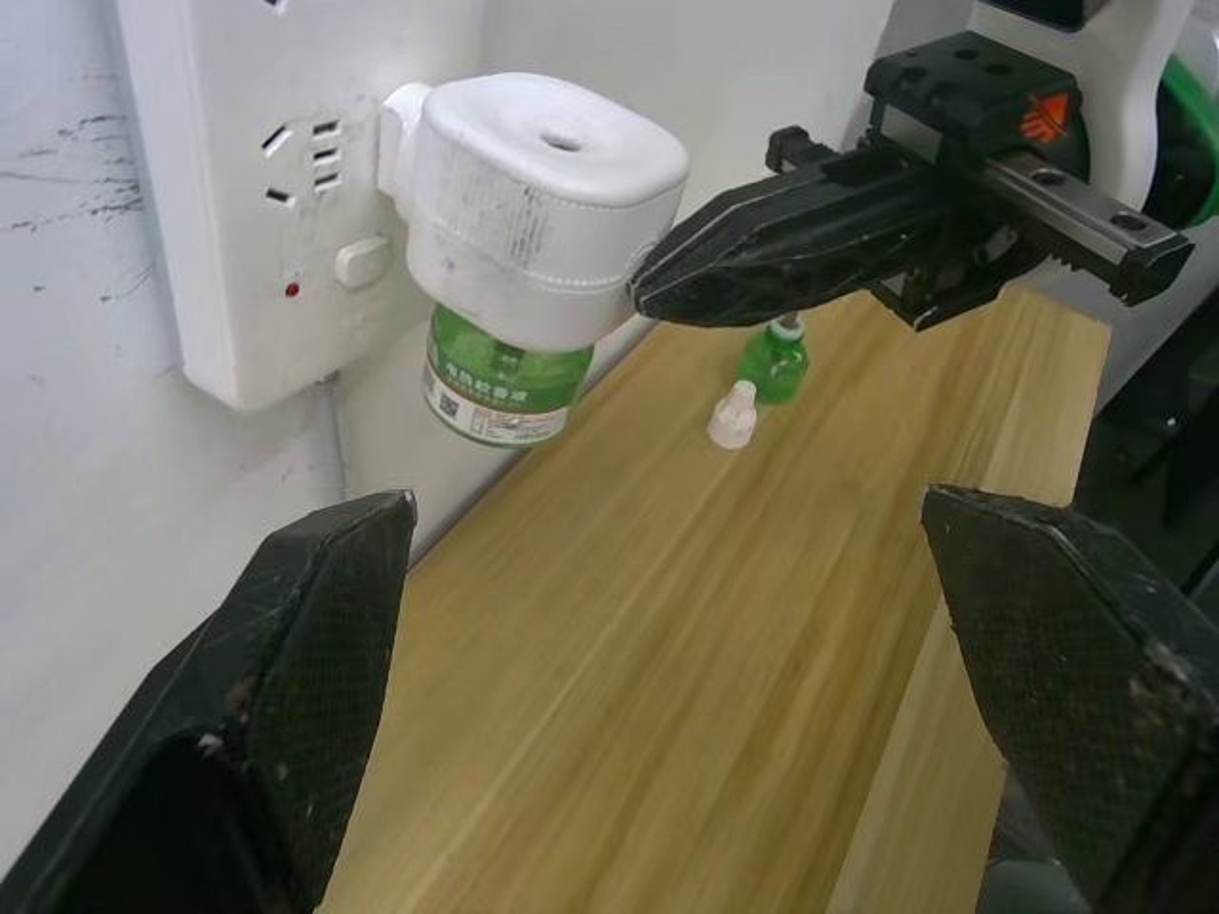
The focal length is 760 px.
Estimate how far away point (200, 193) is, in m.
0.147
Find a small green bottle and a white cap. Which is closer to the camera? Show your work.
Small green bottle: pixel (501, 395), depth ≈ 17.8 cm
White cap: pixel (734, 417), depth ≈ 43.6 cm
Comparison: 17.8 < 43.6
Closer: small green bottle
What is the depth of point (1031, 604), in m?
0.077
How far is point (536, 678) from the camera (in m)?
0.354
